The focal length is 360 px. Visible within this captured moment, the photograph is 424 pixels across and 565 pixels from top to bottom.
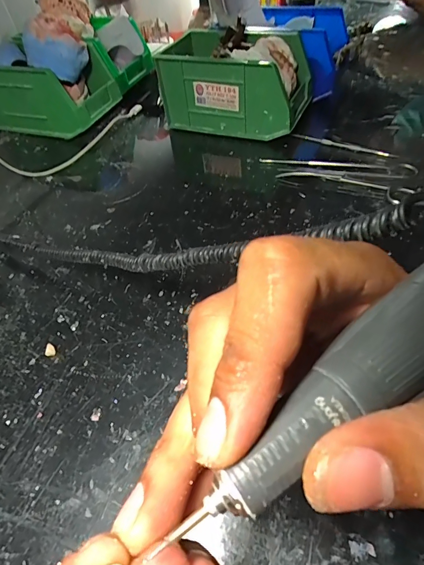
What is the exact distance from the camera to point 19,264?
331 mm

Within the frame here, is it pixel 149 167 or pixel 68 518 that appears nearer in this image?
pixel 68 518

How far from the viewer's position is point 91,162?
43.6 cm

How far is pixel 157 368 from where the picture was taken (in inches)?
9.79

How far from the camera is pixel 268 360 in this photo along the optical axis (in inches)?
3.14

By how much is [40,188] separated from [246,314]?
1.320 feet

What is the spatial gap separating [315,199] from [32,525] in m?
0.33

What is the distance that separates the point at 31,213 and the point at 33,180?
0.211 ft

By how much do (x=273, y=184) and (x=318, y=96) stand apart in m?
0.18

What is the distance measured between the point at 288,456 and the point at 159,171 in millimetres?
376

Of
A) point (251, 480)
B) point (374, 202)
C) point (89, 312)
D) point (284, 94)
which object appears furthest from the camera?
point (284, 94)

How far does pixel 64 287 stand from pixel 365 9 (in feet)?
2.91

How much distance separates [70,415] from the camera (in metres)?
0.23

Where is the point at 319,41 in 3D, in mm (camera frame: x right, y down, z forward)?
(126, -282, 417)

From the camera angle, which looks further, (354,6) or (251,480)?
(354,6)

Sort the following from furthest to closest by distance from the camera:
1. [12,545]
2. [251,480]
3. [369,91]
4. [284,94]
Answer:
[369,91], [284,94], [12,545], [251,480]

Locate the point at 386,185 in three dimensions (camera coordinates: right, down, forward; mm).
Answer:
(170, -95, 347)

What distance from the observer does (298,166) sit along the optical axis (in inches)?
15.05

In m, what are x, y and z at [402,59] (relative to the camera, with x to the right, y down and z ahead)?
(0.314, -0.368, 0.587)

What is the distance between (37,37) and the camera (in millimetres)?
415

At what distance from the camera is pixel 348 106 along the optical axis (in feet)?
1.52

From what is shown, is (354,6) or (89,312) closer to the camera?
(89,312)

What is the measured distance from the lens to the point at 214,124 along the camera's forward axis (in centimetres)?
44.6
